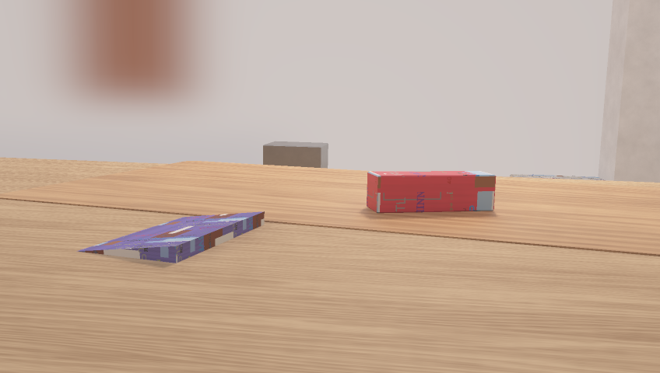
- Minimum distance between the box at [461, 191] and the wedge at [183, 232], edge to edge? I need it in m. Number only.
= 0.081
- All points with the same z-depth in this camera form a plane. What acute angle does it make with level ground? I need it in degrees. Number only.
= 82
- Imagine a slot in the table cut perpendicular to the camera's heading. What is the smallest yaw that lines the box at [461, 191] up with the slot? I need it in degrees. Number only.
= 13
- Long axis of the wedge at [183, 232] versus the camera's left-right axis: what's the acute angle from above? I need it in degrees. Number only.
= 71
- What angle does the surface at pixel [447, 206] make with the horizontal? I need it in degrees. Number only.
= 90
